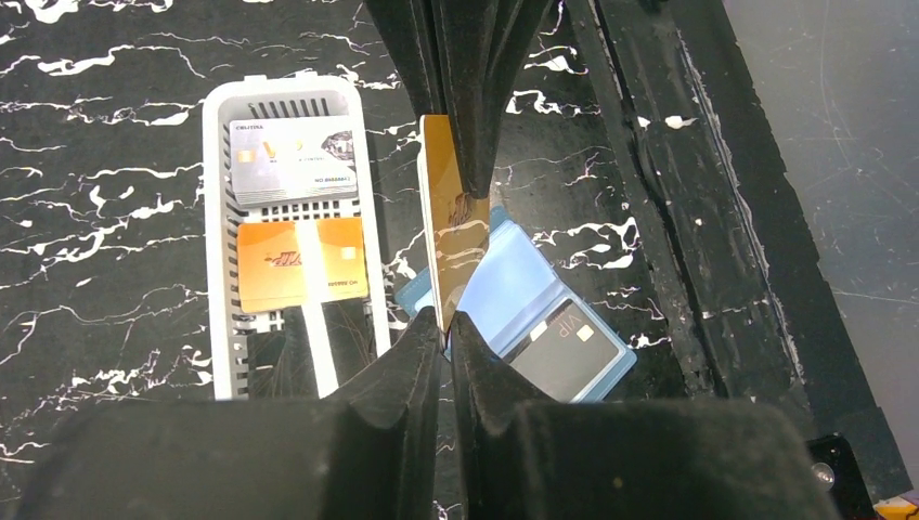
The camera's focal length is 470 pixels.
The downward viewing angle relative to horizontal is 76 degrees.
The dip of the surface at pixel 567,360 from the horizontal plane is 4 degrees.
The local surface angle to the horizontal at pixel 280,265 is 1 degree.
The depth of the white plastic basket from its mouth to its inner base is 3.6 cm.
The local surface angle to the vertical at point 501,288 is 76 degrees.
